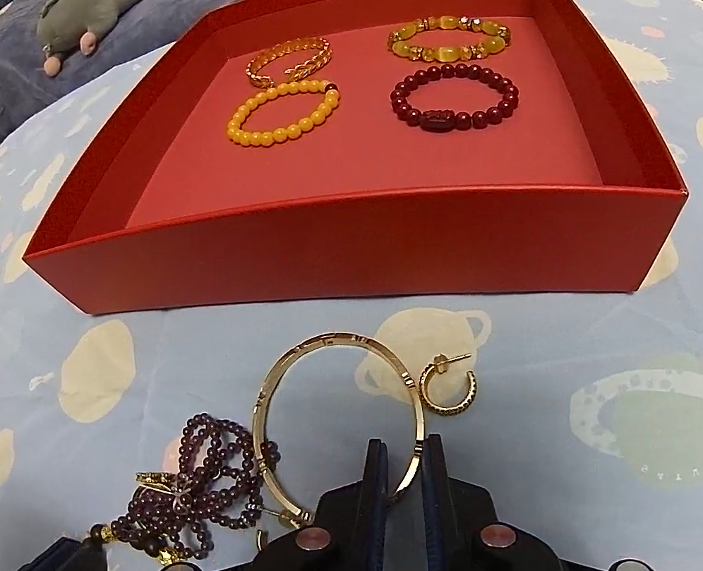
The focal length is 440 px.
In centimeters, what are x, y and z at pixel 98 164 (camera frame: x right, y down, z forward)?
(-13.6, -6.8, 20.0)

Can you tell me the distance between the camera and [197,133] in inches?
10.16

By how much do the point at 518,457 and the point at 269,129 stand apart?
8.18 inches

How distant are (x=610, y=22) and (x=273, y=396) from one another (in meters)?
0.337

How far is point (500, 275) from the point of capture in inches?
5.24

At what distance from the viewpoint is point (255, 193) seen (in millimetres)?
205

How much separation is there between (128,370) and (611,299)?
193 millimetres

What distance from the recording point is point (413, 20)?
0.910ft

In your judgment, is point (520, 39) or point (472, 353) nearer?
point (472, 353)

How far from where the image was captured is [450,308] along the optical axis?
0.476ft

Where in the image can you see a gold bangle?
(334, 380)

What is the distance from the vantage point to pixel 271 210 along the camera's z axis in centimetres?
11.9

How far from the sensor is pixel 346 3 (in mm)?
273

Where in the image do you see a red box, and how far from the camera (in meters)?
[362,253], 0.133 meters

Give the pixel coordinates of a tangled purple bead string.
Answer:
[214,479]

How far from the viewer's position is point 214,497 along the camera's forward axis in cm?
12.8

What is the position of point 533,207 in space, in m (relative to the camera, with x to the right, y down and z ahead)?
(0.046, -0.021, 0.105)

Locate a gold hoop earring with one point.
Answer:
(450,387)

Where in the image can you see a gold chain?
(291,57)

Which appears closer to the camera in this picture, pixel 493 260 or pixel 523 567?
pixel 523 567

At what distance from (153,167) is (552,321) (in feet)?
0.773
